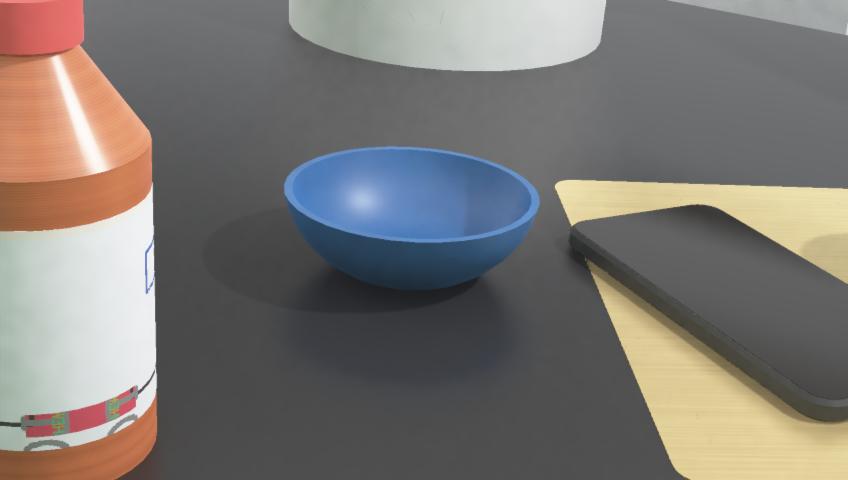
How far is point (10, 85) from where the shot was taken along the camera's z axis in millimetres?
341

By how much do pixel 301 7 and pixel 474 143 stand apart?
0.198 metres

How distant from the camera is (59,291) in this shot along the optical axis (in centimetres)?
35.1

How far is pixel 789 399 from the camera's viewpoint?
0.441m

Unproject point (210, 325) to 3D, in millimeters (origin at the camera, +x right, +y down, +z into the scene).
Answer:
(-73, 29, 471)

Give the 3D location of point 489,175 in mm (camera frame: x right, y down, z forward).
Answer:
(26, -26, 543)

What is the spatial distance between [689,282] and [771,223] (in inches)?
3.84

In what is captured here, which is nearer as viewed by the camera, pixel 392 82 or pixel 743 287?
pixel 743 287

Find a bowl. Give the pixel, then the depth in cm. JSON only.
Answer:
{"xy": [413, 210], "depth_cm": 55.1}

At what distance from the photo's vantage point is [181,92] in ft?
2.303

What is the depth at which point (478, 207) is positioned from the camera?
544 mm

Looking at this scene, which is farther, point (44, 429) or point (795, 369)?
point (795, 369)

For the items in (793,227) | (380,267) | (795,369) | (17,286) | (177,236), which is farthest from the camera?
(793,227)

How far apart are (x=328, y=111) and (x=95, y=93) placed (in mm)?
339

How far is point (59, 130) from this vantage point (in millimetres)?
342

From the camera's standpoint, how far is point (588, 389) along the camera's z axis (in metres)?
0.446

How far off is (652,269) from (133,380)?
0.217 meters

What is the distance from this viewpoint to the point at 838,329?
47.8 centimetres
